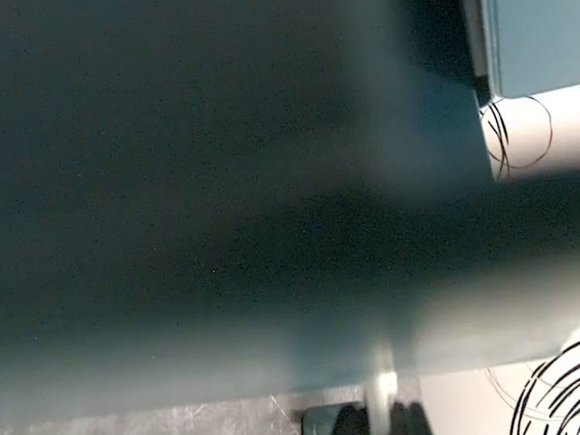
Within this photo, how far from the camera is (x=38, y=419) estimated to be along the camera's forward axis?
0.177 metres

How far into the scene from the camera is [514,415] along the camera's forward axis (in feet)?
2.331

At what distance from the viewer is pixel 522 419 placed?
0.706m

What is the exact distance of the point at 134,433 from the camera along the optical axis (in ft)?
0.707

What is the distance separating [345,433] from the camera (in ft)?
0.288

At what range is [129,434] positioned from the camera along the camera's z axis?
0.696 ft
